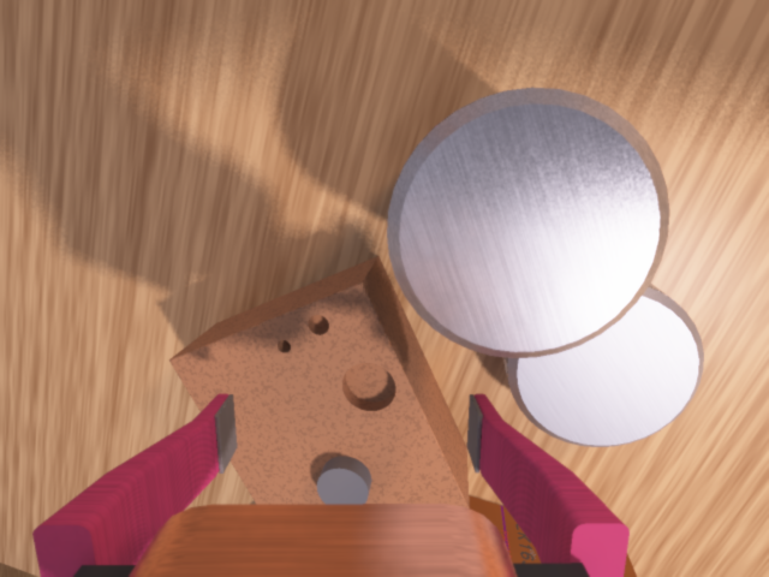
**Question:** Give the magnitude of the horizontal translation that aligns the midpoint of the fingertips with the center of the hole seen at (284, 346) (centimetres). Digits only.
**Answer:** 4.1

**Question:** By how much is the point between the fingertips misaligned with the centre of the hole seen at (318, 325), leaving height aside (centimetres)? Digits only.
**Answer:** 3.2

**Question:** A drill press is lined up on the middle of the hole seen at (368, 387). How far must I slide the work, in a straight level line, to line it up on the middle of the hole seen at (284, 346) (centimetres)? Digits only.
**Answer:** 4.3

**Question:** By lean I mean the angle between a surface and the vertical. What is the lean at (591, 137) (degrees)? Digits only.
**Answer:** 90

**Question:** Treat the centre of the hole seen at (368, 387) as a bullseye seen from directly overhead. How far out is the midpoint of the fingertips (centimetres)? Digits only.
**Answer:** 0.8

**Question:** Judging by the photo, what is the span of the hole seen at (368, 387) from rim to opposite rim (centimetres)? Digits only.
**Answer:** 2.5

